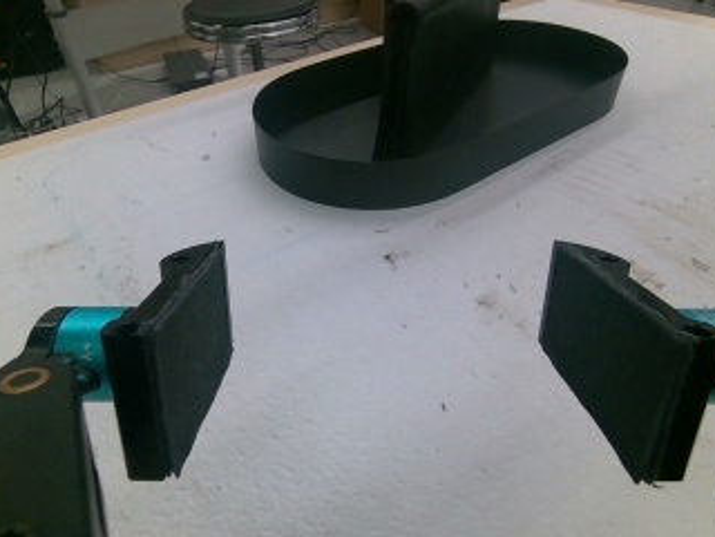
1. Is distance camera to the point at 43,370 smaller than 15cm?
Yes.
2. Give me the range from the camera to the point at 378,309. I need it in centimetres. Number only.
21.4
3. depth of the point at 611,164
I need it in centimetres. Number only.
30.1
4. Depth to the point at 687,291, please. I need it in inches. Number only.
8.6
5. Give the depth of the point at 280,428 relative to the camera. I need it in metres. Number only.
0.173
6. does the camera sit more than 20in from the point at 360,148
No.
